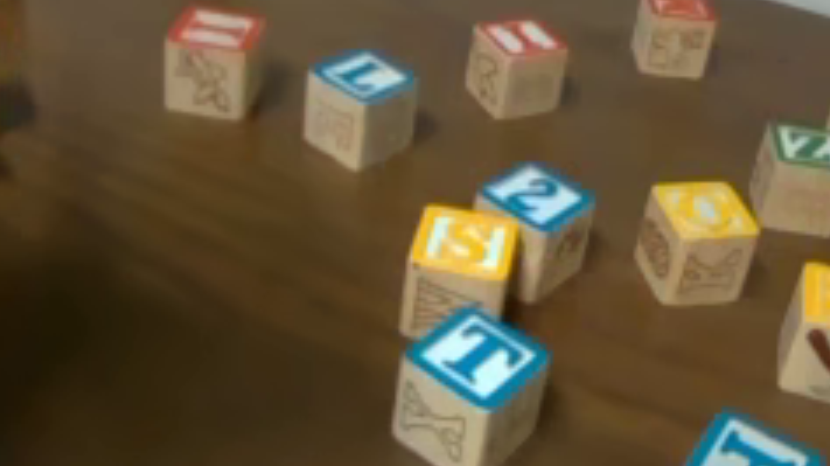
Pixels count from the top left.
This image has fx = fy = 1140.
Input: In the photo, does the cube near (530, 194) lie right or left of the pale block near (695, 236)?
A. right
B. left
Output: B
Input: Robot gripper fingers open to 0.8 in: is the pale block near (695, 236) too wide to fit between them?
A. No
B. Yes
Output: B
